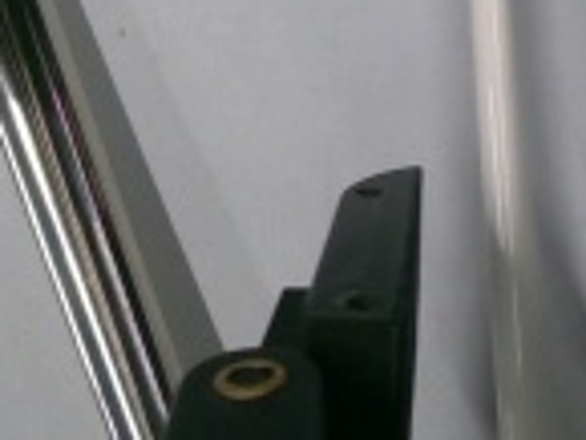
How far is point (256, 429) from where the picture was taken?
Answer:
6.5 centimetres
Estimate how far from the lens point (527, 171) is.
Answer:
12.4 centimetres
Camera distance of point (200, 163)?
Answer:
13.6 centimetres
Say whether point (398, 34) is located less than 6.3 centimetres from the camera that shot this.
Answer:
nope
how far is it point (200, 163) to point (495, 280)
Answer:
4.8 centimetres
